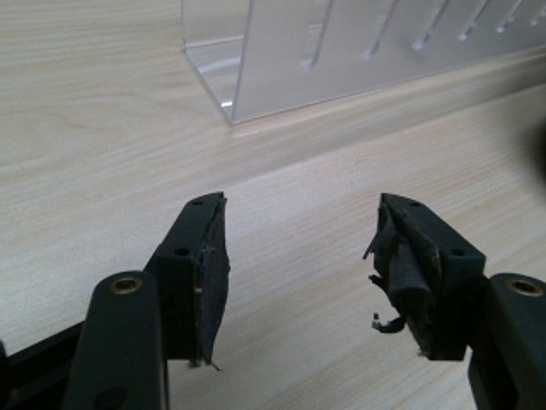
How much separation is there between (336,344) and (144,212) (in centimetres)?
9.2

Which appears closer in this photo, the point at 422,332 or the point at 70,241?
the point at 422,332

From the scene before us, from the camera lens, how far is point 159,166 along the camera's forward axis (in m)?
0.166

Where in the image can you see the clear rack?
[354,52]

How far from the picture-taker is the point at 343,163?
190mm

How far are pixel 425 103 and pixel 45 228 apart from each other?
217mm

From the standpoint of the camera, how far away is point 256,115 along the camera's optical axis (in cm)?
19.4

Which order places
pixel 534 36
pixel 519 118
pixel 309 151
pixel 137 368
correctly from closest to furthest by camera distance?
1. pixel 137 368
2. pixel 309 151
3. pixel 519 118
4. pixel 534 36

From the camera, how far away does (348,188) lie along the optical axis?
0.182 m

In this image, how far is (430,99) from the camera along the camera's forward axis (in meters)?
0.236

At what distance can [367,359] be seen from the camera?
138 mm

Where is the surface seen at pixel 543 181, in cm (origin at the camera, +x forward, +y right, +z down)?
(21.5, 15.8, -1.3)

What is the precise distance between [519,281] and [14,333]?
0.468 ft

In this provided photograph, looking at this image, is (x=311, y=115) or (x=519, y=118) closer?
(x=311, y=115)

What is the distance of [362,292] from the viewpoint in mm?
153

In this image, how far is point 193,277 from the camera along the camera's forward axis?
0.072m

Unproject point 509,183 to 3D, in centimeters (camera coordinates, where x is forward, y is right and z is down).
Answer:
(20.8, 13.3, -1.2)

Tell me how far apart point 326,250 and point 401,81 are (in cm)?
13.8
